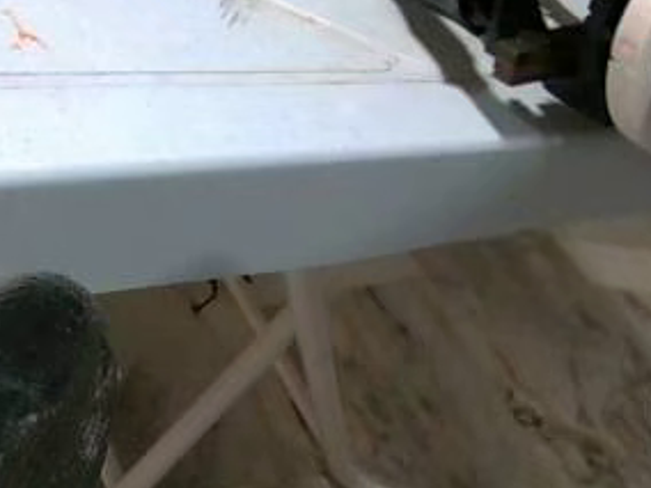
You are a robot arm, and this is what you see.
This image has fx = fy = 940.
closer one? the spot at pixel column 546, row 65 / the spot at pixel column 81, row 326 spot at pixel column 81, row 326
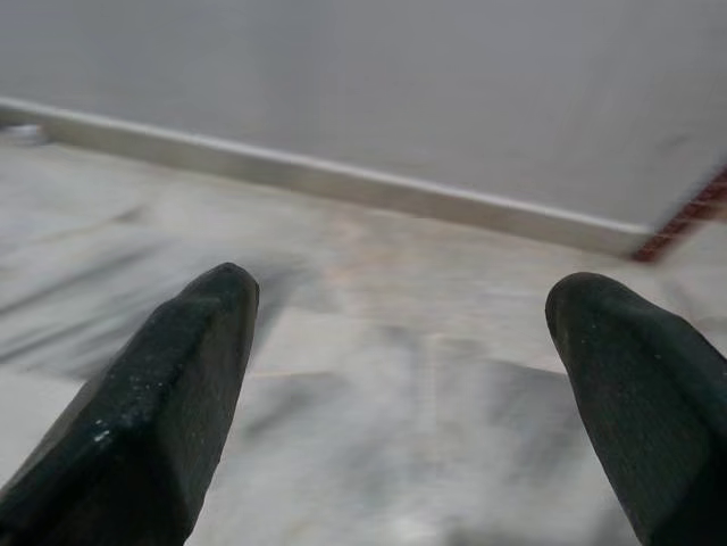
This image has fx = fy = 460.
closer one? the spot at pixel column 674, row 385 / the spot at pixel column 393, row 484 spot at pixel column 674, row 385
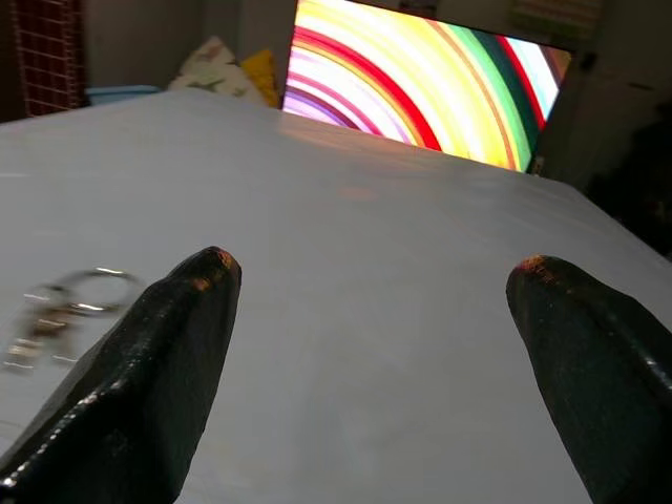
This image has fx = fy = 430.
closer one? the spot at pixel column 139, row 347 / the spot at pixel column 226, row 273 spot at pixel column 139, row 347
